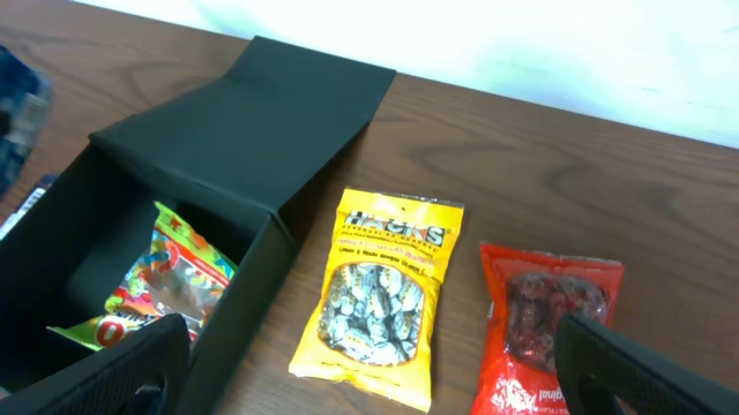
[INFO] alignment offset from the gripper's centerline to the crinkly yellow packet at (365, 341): left by 1 millimetre / down by 145 millimetres
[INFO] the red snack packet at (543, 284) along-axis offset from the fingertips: 167 millimetres
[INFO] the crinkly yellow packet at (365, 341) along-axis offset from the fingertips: 147 millimetres
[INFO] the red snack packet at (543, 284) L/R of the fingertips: right
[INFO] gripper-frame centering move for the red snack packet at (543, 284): right by 136 millimetres, down by 105 millimetres
